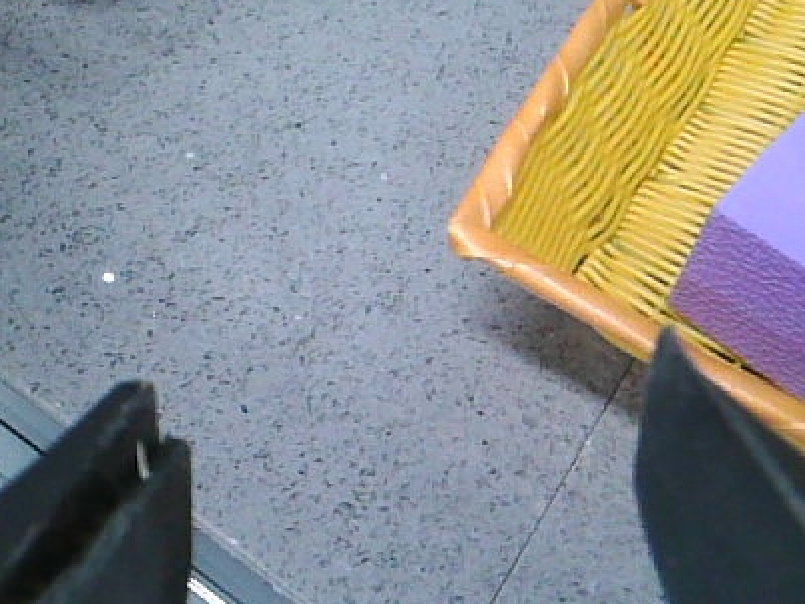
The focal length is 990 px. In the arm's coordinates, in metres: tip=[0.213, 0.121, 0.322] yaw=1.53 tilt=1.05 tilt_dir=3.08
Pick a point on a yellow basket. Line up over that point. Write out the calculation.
Yellow basket: pixel (555, 221)
Where the gripper would land: below the image
Offset right in the image ~ 0.058 m
Offset up in the image ~ 0.157 m
Image right, in the arm's axes = (cos(yaw), sin(yaw)) = (cos(1.53), sin(1.53)) = (0.041, 0.999)
Image up, in the arm's axes = (-sin(yaw), cos(yaw)) = (-0.999, 0.041)
Move = offset right * image right + offset up * image up = 0.058 * (0.041, 0.999) + 0.157 * (-0.999, 0.041) = (-0.154, 0.064) m
Target = tip + move = (0.213, 0.121) + (-0.154, 0.064) = (0.059, 0.185) m
Length of the move = sqrt((-0.154)**2 + 0.064**2) = 0.167 m
Lined up before the move (within 0.02 m)? 0.167 >= 0.02, so no
